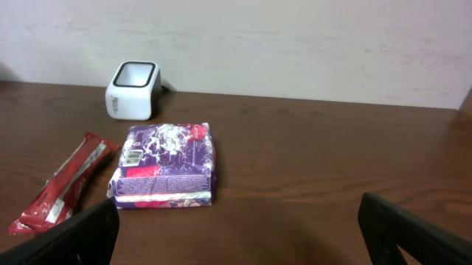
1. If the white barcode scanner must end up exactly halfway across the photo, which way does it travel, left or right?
right
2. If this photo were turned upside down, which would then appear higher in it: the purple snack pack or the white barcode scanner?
the purple snack pack
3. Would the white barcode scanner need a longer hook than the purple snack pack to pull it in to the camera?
yes
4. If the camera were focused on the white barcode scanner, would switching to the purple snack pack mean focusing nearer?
yes
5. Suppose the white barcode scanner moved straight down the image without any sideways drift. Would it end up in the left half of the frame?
yes
